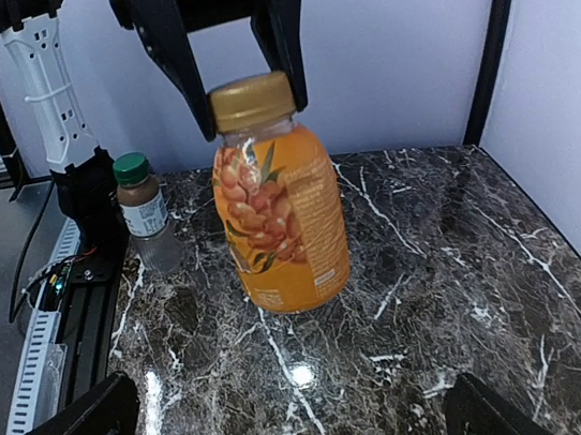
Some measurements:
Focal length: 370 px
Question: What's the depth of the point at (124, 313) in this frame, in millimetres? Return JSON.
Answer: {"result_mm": 422}

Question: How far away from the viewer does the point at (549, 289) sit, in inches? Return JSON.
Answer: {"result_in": 17.1}

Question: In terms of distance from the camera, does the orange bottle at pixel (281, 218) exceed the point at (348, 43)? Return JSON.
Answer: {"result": false}

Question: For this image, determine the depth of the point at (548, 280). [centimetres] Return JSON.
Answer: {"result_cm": 44.6}

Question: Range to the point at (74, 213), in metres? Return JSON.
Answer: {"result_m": 0.443}

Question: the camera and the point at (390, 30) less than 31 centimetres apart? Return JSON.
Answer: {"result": false}

